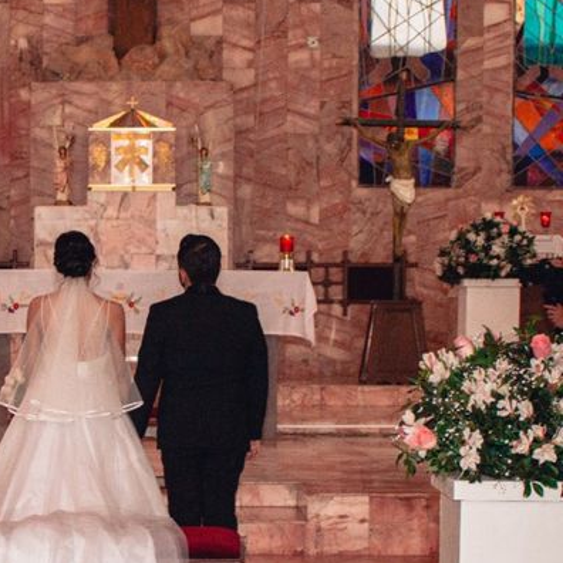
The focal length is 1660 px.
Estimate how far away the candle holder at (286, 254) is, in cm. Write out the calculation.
Edge pixels: (286, 233), (287, 271)
Physical size ~ 26.6 cm
Size in pixels = sqrt((287 - 286)**2 + (271 - 233)**2) = 38 px
Depth = focal length * physical size / size in pixels = 1660 * 26.6 / 38 = 1162.0 cm
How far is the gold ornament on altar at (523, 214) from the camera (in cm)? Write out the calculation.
Edge pixels: (522, 194), (522, 228)
Physical size ~ 29.4 cm
Size in pixels = 228 - 194 = 34 px
Depth = focal length * physical size / size in pixels = 1660 * 29.4 / 34 = 1435.4 cm
